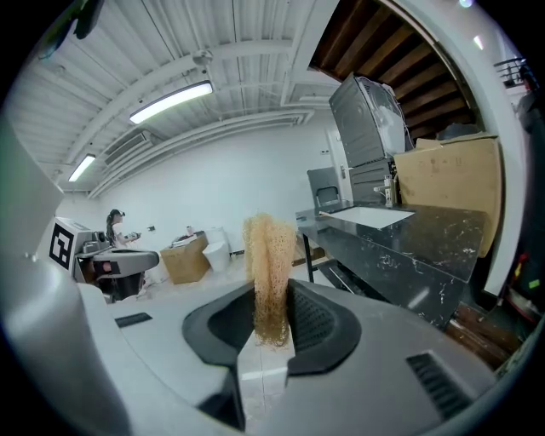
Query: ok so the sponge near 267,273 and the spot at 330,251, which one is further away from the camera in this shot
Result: spot at 330,251
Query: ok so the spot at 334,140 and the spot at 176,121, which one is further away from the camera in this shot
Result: spot at 334,140
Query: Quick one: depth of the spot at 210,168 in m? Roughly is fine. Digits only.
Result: 2.4
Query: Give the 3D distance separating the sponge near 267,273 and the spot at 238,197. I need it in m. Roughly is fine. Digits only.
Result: 2.5
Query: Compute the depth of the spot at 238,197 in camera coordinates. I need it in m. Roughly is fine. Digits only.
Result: 2.5
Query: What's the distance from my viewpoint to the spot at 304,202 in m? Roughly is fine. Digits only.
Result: 2.7
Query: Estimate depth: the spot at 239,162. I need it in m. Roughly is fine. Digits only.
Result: 2.4
